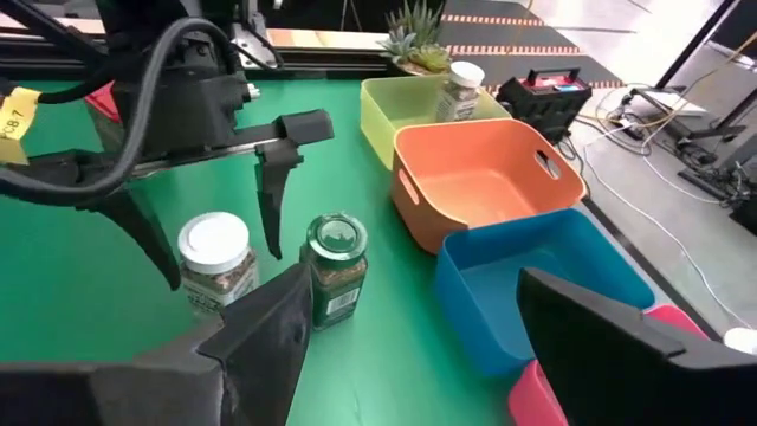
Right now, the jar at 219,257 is 181 millimeters from the gripper tips.
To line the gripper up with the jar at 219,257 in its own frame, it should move 117 millimeters left and 57 millimeters down.
